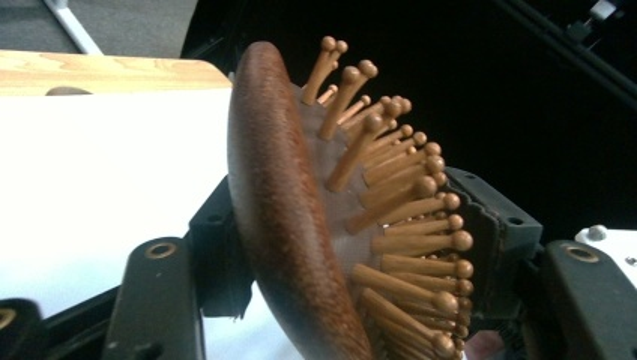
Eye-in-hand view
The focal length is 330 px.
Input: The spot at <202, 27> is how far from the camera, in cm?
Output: I'd say 132.3 cm.
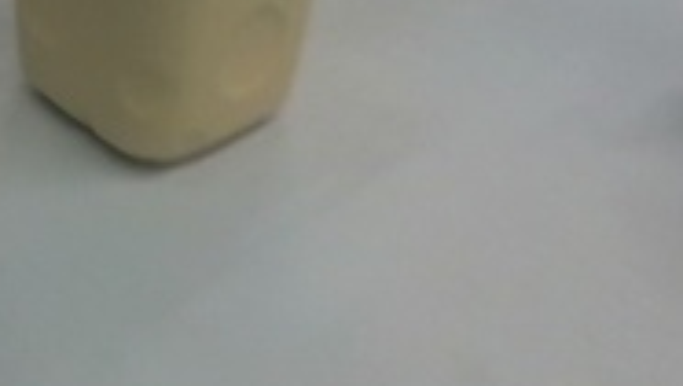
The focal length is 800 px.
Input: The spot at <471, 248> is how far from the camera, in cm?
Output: I'd say 28.0 cm.
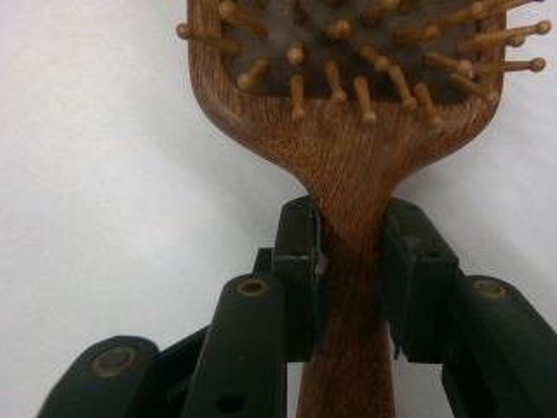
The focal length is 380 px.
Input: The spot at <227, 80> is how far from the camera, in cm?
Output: I'd say 7.6 cm.
